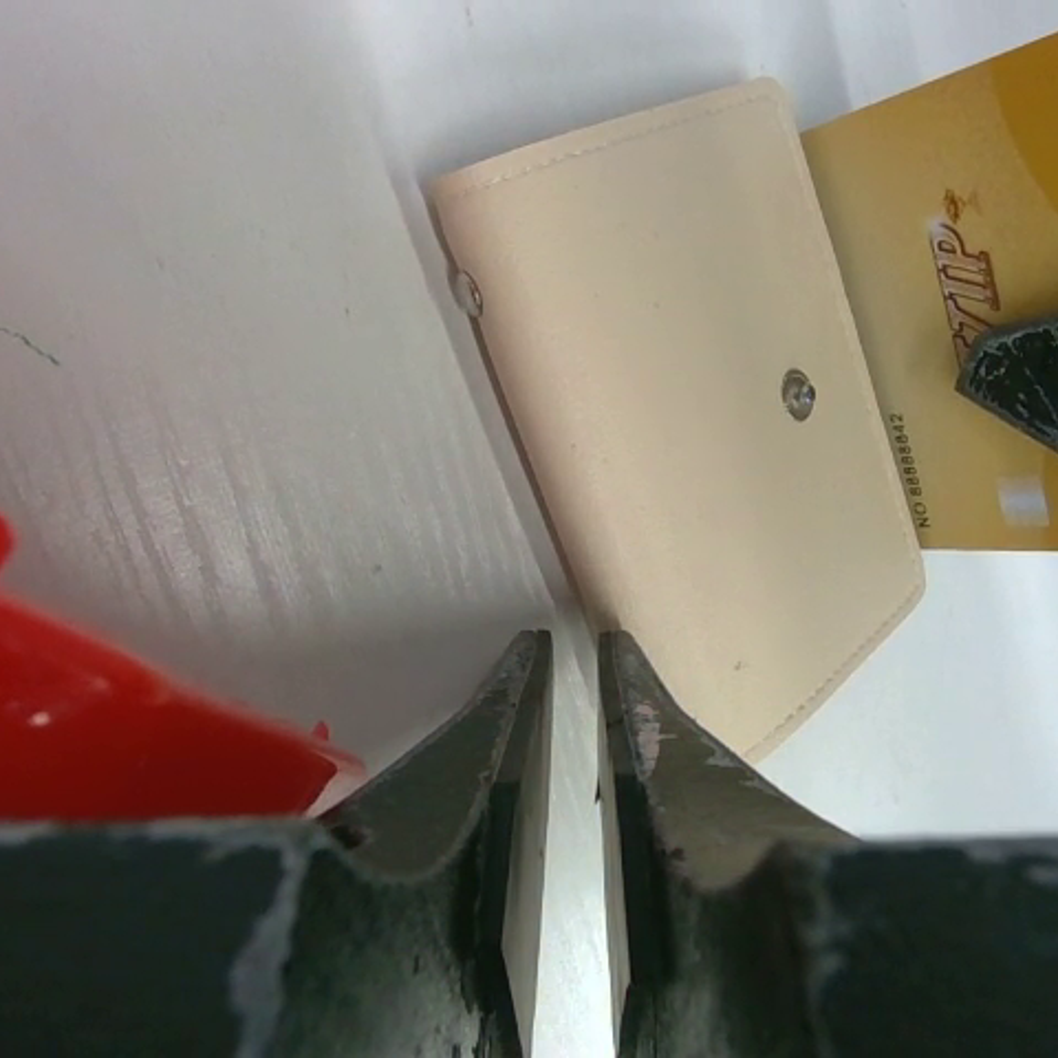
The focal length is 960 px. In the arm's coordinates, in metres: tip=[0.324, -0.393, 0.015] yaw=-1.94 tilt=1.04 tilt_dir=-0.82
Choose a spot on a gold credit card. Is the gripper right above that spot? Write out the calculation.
Gold credit card: at (1001, 243)
Where the gripper would land: (544, 646)
Offset right in the image ~ 0.062 m
Offset up in the image ~ 0.066 m
Image right, in the arm's axes = (cos(yaw), sin(yaw)) = (cos(-1.94), sin(-1.94)) = (-0.361, -0.933)
Image up, in the arm's axes = (-sin(yaw), cos(yaw)) = (0.933, -0.361)
Move = offset right * image right + offset up * image up = 0.062 * (-0.361, -0.933) + 0.066 * (0.933, -0.361) = (0.039, -0.082) m
Target = tip + move = (0.324, -0.393) + (0.039, -0.082) = (0.363, -0.475) m
Distance to move = sqrt(0.039**2 + (-0.082)**2) = 0.091 m
Lined up (within 0.02 m)? 0.091 >= 0.02, so no
